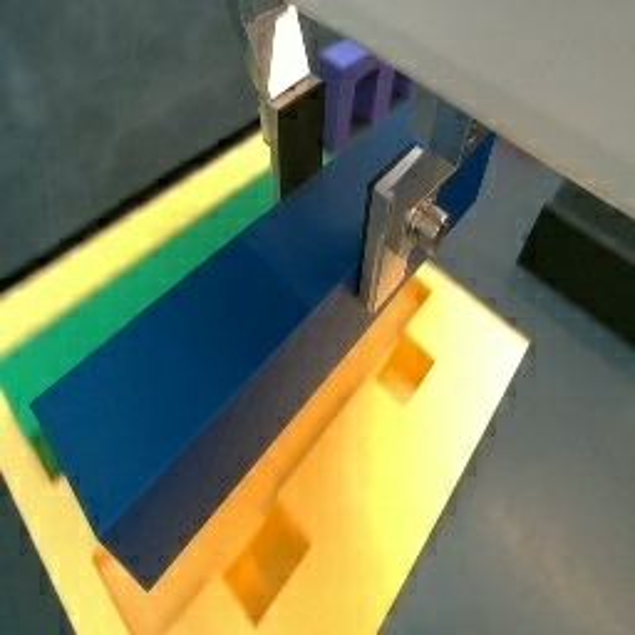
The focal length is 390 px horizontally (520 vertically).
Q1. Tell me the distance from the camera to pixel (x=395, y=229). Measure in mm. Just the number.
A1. 110

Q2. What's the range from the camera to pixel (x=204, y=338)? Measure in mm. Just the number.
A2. 107

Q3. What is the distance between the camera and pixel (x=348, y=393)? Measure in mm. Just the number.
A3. 211

